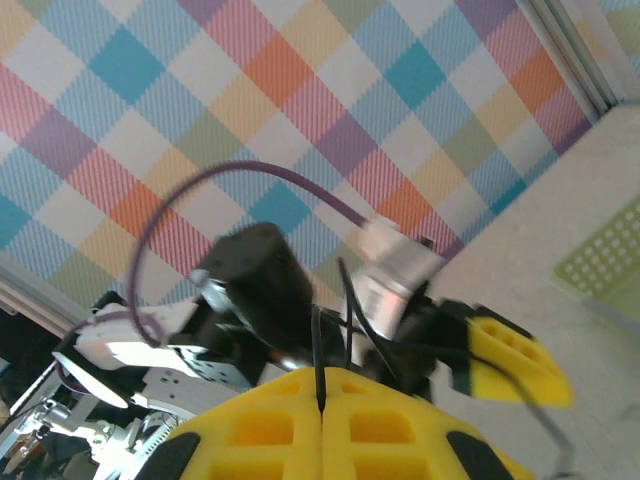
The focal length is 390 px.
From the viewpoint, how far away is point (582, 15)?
66.5 centimetres

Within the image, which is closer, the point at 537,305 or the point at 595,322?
the point at 595,322

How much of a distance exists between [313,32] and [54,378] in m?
0.835

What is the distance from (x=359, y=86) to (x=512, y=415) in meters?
0.557

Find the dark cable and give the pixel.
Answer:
(318, 350)

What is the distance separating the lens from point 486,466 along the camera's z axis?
0.055 meters

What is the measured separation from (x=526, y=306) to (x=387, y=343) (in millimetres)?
421

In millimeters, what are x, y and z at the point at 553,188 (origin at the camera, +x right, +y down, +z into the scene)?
(417, -93, 683)

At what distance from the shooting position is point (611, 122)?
2.270ft

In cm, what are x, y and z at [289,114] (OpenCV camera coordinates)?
(-4.6, -22.4, 69.1)

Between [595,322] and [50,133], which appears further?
[50,133]

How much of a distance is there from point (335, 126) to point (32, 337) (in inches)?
29.59

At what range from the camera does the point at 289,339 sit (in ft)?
0.884

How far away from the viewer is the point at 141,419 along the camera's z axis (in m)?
1.278

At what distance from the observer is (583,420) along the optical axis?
0.407 metres

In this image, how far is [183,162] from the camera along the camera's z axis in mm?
690

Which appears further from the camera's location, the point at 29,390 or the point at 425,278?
the point at 29,390

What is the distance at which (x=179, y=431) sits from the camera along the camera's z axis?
0.066 metres
